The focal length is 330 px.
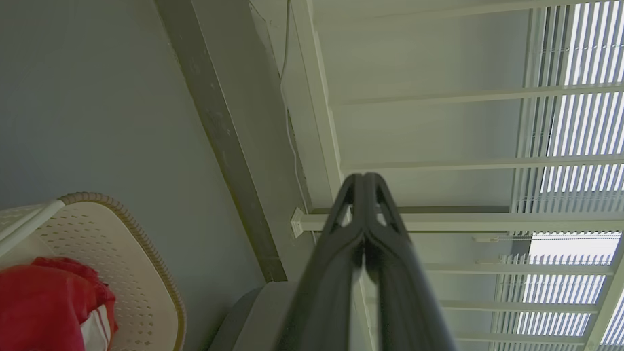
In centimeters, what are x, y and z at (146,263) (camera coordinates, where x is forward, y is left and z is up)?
(46.0, 21.7, -11.5)

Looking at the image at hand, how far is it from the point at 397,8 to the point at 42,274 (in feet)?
2.775

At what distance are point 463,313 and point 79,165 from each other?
121.8 cm

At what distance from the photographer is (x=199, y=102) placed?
73.8 centimetres

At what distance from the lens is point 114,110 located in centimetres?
55.7

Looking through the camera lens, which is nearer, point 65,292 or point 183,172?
point 65,292

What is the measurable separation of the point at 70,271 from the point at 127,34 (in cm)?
38.7

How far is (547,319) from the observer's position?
1.083 meters

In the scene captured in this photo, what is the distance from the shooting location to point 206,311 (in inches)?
29.99

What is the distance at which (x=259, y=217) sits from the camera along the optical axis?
89.3 centimetres

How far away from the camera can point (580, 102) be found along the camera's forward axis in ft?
2.384

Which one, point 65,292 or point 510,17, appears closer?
point 65,292

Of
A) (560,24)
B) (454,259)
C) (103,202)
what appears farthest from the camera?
(454,259)

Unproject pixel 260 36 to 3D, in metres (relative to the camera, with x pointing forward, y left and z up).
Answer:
(0.891, 0.137, 0.374)

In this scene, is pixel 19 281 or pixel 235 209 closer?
pixel 19 281

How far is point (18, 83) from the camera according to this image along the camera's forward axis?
427mm

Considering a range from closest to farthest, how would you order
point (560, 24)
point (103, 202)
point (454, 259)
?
point (103, 202) → point (560, 24) → point (454, 259)

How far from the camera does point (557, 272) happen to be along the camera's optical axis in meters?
0.958

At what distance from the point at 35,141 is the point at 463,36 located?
0.876 m

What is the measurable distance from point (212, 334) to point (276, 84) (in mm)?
671

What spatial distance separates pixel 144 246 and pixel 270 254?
0.550m

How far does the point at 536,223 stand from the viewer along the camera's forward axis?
86.5 centimetres

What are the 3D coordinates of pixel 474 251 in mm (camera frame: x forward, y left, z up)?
(1034, -529, -249)
